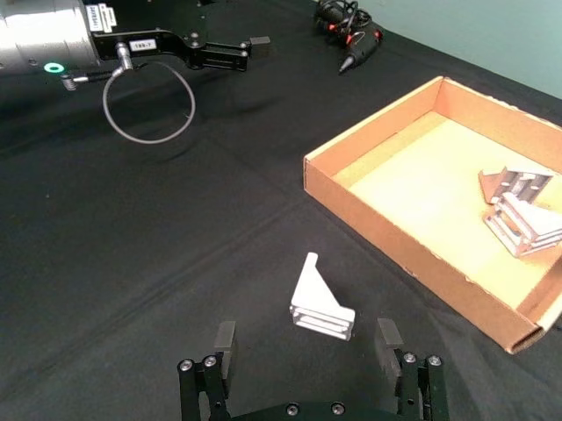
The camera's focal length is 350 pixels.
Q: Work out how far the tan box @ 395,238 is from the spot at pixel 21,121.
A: 43.4 cm
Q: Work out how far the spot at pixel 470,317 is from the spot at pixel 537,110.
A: 29.6 cm
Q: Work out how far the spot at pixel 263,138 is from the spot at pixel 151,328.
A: 22.0 cm
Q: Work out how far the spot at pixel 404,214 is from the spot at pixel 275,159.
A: 13.6 cm
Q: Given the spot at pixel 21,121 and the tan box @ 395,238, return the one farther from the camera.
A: the spot at pixel 21,121
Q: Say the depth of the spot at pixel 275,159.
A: 35.2 cm
